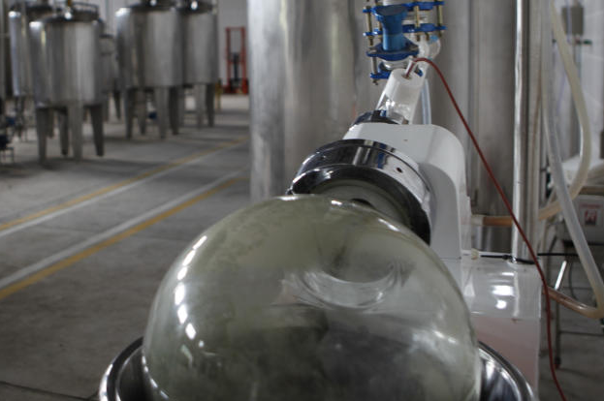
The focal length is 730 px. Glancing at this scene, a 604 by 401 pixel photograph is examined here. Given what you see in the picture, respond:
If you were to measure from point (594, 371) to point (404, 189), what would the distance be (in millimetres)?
2633

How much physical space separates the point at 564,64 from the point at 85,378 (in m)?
2.47

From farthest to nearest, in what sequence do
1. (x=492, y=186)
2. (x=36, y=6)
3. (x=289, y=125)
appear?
(x=36, y=6), (x=492, y=186), (x=289, y=125)

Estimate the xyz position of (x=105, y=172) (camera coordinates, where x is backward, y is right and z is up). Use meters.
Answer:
(-8.42, -2.28, 0.32)

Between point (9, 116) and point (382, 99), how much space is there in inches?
415

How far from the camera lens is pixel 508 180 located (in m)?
4.35

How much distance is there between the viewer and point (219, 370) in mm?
667

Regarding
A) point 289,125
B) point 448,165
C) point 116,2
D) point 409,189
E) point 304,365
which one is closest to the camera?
point 304,365

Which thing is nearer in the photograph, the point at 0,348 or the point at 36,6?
the point at 0,348

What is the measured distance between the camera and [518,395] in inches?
31.3

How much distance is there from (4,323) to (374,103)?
7.62ft

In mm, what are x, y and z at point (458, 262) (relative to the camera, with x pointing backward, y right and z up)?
(-1462, 312, -122)

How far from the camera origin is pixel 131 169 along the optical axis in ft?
28.2

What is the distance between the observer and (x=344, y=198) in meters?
1.12

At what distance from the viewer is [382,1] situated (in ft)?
7.44

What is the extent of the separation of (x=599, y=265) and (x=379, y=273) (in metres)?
3.25

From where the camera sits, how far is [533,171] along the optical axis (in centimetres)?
201

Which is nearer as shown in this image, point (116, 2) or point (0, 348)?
point (0, 348)

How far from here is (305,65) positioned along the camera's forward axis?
336 centimetres

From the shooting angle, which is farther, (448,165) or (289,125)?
(289,125)

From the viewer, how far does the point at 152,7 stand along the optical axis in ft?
35.9

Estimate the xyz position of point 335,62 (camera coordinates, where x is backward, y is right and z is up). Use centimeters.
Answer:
(-331, 16, 63)

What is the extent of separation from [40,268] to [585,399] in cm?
348
